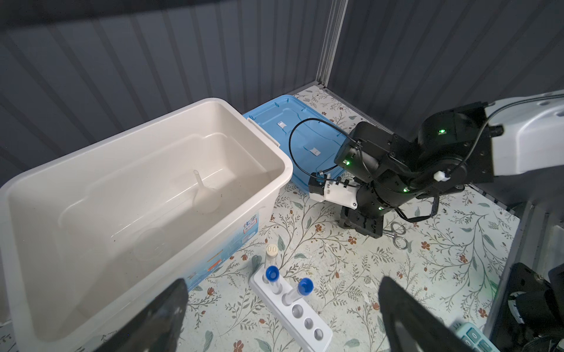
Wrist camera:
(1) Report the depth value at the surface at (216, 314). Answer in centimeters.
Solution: about 33.4 centimeters
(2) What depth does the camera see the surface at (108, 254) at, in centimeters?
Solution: about 36.4 centimeters
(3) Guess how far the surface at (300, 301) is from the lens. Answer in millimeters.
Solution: about 313 millimeters
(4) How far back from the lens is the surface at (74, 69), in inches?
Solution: about 13.7 inches
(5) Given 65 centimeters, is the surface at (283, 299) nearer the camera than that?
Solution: yes
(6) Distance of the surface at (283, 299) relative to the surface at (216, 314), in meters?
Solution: about 0.123 meters
